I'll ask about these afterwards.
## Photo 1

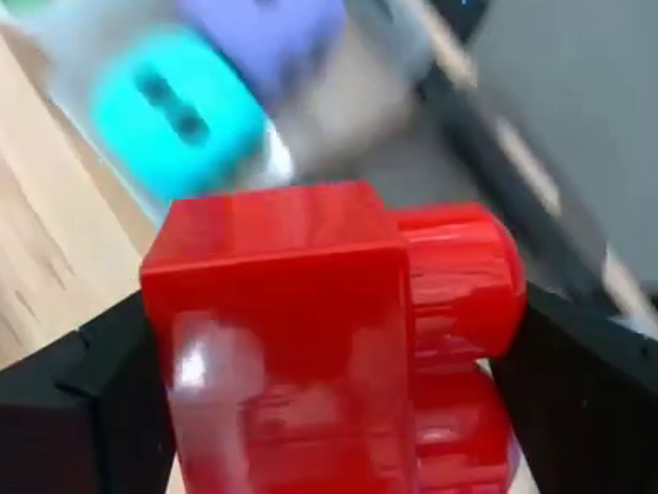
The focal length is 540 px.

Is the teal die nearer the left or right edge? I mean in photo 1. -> Left.
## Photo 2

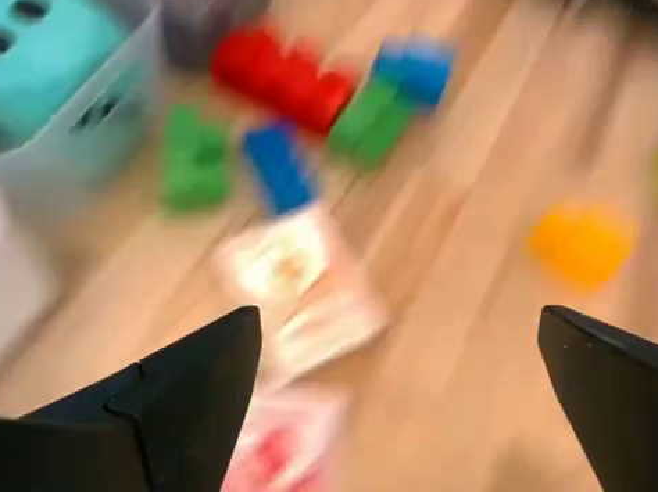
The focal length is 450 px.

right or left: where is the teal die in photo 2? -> Left.
